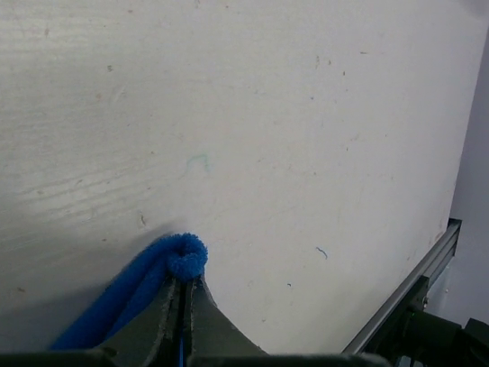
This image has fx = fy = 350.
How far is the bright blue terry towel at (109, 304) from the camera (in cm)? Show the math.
Actual span ≈ 7.0 cm
Opposite edges: (53, 343), (201, 242)
Span in the image = √((201 − 53)² + (343 − 242)²) = 179 px
Distance = focal length × actual span ÷ span in the image = 350 × 7.0 ÷ 179 = 13.7 cm
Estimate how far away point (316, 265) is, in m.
0.264
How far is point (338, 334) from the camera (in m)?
0.333
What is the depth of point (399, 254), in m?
0.417
